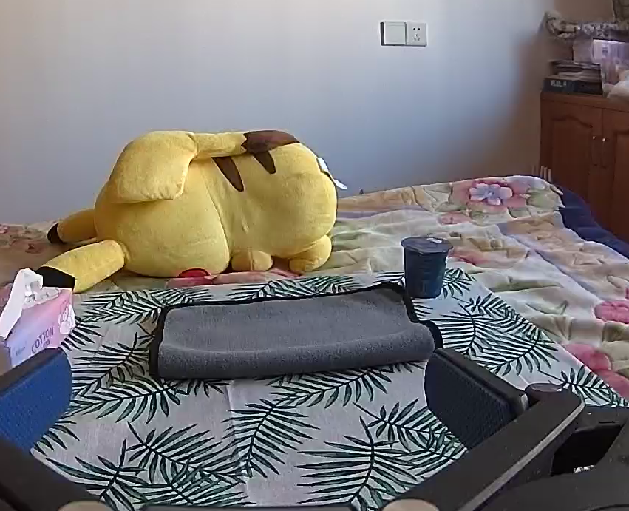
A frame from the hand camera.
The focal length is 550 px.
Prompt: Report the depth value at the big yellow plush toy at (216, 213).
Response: Approximately 82.4 cm.

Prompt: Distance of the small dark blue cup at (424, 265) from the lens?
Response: Approximately 69.1 cm.

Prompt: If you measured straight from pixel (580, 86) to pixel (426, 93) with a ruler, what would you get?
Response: Approximately 57.8 cm.

